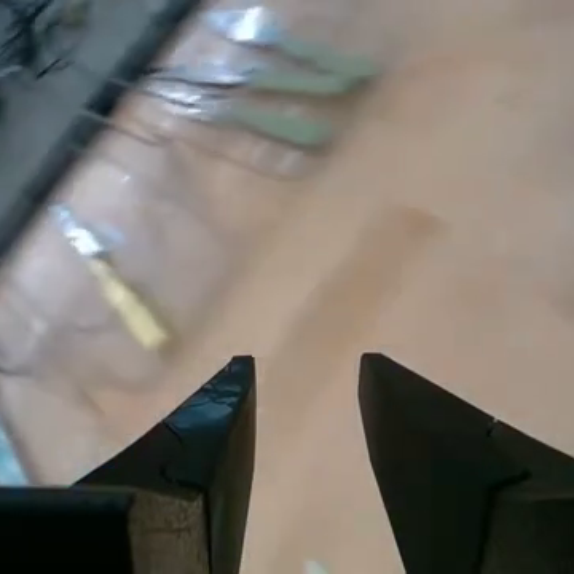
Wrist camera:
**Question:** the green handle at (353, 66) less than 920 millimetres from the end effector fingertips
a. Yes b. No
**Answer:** a

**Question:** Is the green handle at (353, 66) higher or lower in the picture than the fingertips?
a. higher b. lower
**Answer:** a

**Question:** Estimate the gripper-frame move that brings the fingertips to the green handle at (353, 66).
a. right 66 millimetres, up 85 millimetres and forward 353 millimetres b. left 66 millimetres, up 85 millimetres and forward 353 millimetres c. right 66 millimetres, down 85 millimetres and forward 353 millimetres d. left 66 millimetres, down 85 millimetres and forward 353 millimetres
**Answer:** a

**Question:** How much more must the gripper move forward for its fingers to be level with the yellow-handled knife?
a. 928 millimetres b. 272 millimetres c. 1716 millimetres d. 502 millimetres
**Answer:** b

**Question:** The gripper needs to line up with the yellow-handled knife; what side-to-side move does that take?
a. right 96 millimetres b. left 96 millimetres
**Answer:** b

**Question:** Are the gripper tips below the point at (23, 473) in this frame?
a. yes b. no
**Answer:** b

